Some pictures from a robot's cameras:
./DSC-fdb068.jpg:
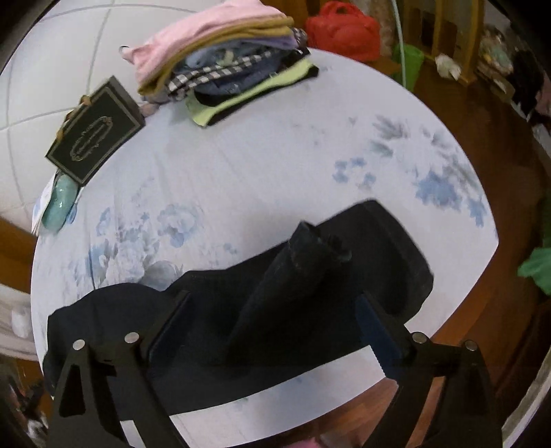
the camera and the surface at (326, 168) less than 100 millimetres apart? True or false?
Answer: False
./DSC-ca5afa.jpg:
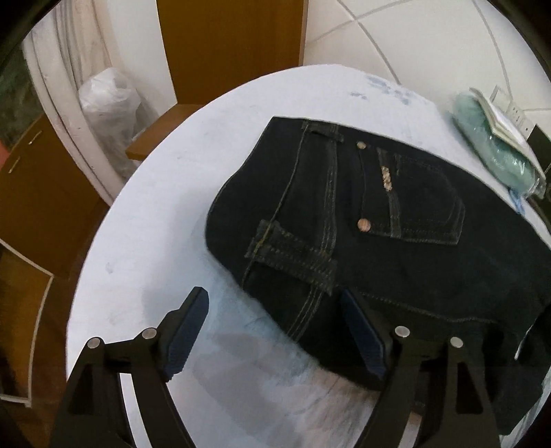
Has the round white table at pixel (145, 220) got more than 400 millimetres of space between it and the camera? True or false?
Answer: False
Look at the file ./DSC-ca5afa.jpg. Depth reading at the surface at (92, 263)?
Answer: The surface at (92, 263) sits about 145 millimetres away.
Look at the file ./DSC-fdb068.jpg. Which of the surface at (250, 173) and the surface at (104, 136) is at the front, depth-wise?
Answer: The surface at (250, 173).
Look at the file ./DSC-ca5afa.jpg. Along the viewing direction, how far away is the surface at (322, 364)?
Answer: The surface at (322, 364) sits about 116 millimetres away.
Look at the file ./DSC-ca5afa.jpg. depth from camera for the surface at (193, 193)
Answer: 182 millimetres or so.
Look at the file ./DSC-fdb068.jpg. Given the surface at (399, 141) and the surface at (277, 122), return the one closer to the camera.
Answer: It looks like the surface at (399, 141) is nearer.
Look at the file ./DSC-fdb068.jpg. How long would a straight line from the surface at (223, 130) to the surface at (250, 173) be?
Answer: Best guess: 129 millimetres.
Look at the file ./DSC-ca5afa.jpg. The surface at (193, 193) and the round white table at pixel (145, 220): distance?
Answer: They're about 53 millimetres apart.
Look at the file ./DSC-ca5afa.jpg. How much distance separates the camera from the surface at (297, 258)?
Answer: Roughly 132 millimetres from the viewpoint.
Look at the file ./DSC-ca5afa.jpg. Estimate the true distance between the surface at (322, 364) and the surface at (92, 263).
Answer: I get 214 millimetres.
